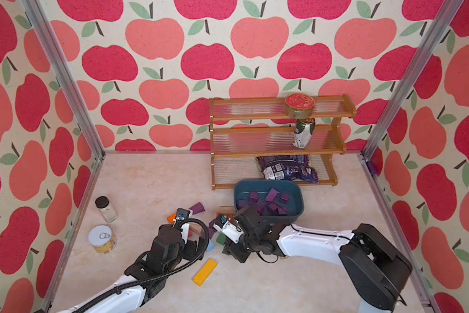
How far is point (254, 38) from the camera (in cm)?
91.6
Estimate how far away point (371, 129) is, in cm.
118.4
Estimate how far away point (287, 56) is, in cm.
96.3
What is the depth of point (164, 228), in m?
0.681
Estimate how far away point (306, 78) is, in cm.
102.2
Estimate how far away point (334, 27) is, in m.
0.887
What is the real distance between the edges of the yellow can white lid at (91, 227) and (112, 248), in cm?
10.0
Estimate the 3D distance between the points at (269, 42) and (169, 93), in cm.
39.6
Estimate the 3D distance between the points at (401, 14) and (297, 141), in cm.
48.1
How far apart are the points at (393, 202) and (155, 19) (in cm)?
108.0
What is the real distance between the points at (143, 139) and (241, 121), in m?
0.431
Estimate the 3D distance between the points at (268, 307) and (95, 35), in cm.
100.2
